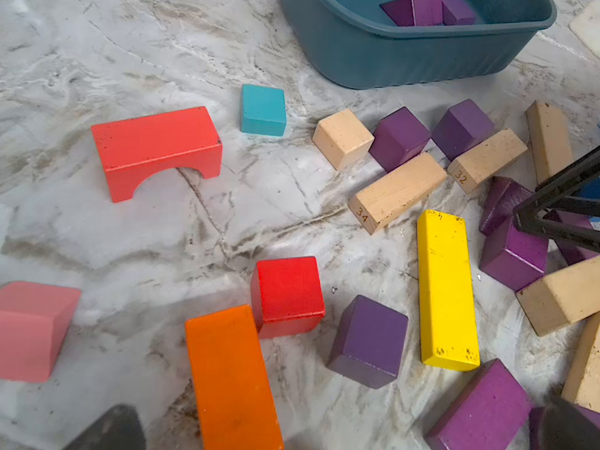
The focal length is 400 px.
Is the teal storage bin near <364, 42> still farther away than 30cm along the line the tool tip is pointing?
no
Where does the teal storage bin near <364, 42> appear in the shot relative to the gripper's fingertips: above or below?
above
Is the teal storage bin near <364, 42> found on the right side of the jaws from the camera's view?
yes
